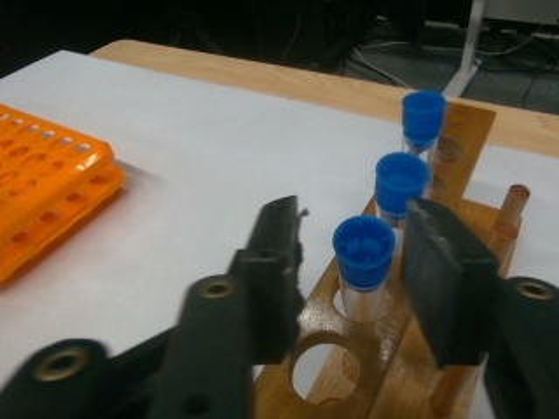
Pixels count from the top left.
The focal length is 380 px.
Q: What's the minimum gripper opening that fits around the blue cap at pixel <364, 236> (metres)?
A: roughly 0.013 metres
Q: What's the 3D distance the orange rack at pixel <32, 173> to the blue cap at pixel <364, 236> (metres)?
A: roughly 0.278 metres
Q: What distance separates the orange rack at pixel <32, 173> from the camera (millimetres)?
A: roughly 266 millimetres
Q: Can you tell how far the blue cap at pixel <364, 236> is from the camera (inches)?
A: roughly 3.4 inches
